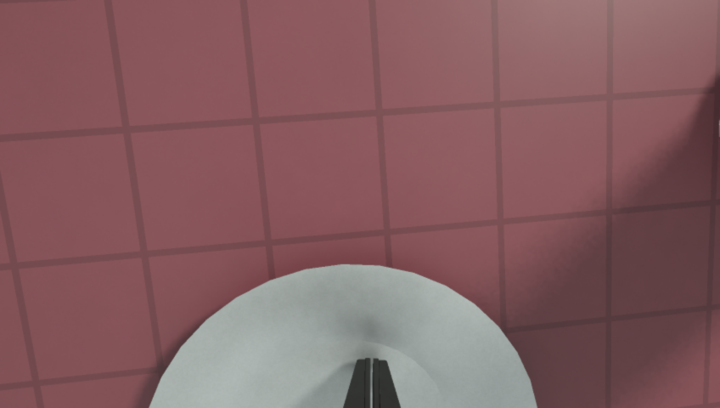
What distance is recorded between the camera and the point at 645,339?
0.587 ft

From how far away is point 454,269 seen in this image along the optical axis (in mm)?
167

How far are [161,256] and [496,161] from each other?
0.425ft

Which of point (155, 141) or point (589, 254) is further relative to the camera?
point (589, 254)

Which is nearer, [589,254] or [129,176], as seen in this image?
[129,176]

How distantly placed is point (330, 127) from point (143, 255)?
8.2 cm

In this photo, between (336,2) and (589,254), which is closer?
(336,2)

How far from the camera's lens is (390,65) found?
0.509ft

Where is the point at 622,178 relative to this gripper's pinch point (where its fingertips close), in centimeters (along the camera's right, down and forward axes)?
(9.9, -7.2, 0.8)

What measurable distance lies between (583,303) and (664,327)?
38mm

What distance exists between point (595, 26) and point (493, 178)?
6.7 centimetres

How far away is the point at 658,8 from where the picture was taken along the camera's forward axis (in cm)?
16.2

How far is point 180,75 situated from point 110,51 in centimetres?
2.4

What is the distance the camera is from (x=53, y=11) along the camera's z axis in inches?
5.62

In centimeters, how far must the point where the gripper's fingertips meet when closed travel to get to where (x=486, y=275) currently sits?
5.7

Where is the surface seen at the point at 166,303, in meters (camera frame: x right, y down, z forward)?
(-0.072, 0.037, 0.159)

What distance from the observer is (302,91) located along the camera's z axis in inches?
6.04

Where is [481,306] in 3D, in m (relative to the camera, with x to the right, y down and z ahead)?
(0.048, 0.041, 0.170)

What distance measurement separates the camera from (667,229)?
0.570ft

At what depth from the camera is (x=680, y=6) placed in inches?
6.39

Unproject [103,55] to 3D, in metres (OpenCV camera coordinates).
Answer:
(-0.088, -0.051, 0.146)

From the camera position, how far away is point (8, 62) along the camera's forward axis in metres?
0.144

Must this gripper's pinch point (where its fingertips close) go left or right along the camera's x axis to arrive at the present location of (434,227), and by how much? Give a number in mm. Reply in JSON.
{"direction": "right", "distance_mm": 24}

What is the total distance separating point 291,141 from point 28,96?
0.293 feet
